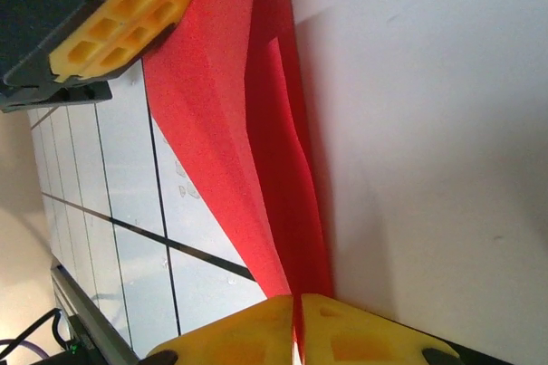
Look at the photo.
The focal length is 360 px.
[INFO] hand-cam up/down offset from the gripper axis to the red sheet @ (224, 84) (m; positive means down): -0.050
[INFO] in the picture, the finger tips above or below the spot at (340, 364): above
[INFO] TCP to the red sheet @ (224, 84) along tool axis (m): 0.043
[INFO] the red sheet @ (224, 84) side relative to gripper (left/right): left
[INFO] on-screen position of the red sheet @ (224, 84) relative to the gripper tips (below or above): above
